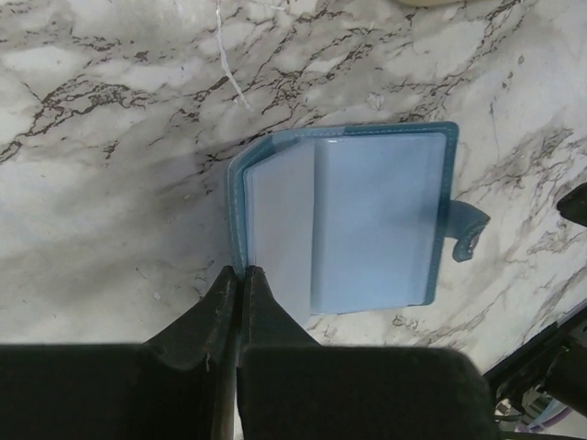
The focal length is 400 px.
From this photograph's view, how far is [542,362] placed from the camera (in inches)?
16.68

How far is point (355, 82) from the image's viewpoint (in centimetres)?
19.6

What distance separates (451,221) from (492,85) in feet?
0.342

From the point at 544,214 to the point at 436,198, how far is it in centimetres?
19.3

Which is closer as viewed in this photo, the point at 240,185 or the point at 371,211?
the point at 240,185

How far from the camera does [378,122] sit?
21.2 centimetres

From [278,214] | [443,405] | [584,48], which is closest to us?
[443,405]

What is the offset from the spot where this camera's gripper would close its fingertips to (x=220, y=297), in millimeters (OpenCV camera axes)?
(-1, 0, -41)

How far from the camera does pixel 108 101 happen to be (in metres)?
0.139

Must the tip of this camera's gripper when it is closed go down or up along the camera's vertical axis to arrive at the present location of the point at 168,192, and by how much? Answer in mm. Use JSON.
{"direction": "up", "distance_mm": 32}

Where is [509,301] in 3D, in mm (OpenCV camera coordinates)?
(188, 71, 359)

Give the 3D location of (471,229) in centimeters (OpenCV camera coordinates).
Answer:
(8.5, 0.5, 19.6)

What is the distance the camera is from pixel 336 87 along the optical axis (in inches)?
7.52

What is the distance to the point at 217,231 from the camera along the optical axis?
0.180 m

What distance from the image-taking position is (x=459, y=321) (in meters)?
0.325

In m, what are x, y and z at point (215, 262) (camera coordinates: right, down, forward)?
(-0.037, 0.020, 0.184)

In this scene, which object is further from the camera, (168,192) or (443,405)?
(168,192)

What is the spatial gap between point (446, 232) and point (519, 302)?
214 mm

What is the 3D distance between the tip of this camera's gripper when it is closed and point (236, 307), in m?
0.039

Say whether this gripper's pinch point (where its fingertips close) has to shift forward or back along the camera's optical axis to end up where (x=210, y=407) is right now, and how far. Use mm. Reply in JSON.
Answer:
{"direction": "back", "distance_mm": 97}

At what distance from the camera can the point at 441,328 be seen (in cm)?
31.2

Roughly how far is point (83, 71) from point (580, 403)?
1.637ft

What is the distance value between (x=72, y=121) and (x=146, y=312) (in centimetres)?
8.6

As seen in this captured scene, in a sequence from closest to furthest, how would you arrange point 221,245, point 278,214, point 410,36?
point 278,214, point 221,245, point 410,36

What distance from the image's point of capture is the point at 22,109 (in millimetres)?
125

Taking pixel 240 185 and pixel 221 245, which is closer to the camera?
pixel 240 185

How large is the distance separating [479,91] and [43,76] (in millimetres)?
232
